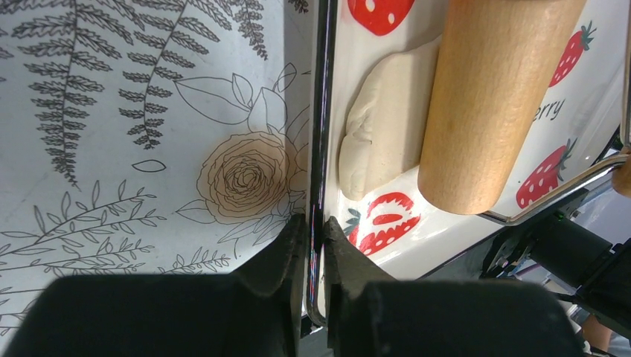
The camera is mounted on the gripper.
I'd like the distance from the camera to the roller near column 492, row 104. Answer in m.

About 0.123 m

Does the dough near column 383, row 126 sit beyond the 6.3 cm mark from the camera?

Yes

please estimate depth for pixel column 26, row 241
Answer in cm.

About 9.2 cm

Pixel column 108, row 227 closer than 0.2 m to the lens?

Yes

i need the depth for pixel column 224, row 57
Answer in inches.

About 3.7 in

